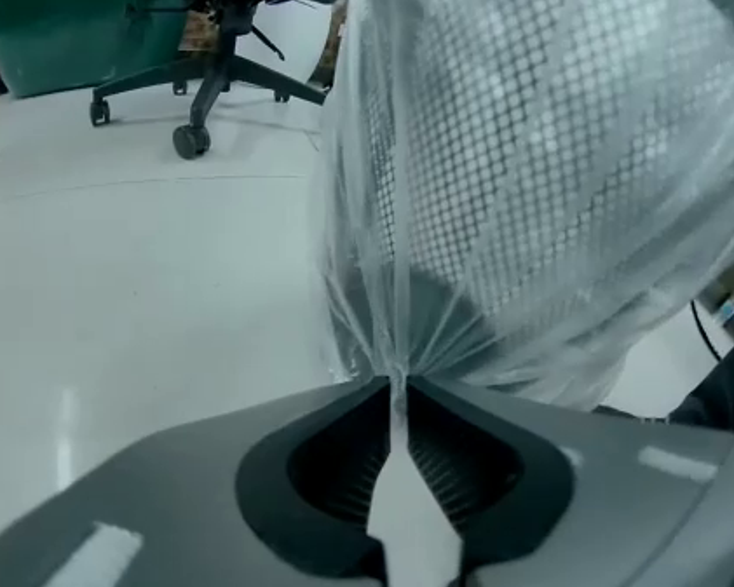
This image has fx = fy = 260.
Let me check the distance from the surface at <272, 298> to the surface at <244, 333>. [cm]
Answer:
4.7 centimeters
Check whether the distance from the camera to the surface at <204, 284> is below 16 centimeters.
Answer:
No
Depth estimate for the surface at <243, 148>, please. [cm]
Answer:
48.5 centimeters
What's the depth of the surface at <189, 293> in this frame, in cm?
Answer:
24.5 centimeters
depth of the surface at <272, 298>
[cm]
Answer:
26.7 centimeters
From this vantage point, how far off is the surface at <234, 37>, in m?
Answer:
0.452 meters
